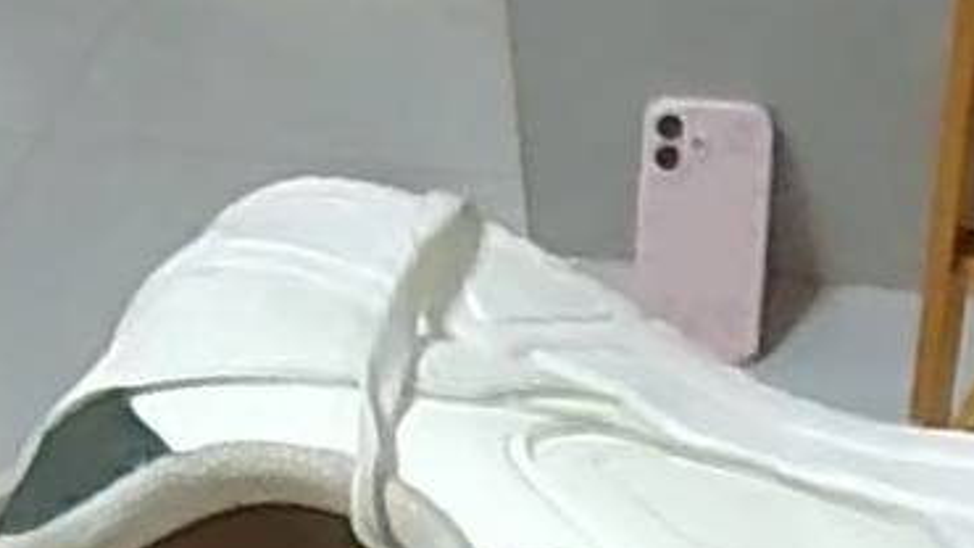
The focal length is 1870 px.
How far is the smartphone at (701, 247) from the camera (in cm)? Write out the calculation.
Opposite edges: (732, 99), (711, 352)
Actual size across the view ≈ 14.8 cm
Size in the image = sqrt((732 - 711)^2 + (352 - 99)^2) = 254 px
Distance = focal length * actual size / size in the image = 1870 * 14.8 / 254 = 109.0 cm
